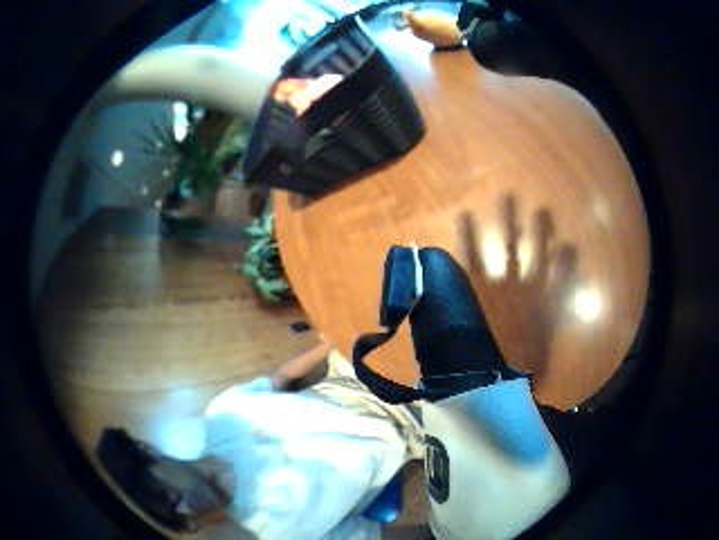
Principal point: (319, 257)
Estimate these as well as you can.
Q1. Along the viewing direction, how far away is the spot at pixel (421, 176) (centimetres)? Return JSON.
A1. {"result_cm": 19}

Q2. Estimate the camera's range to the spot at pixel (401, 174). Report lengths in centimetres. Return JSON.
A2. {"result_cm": 20}

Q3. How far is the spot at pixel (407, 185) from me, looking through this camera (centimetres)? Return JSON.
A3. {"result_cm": 20}

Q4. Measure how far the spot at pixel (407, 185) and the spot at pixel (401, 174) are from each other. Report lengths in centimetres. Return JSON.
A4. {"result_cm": 2}

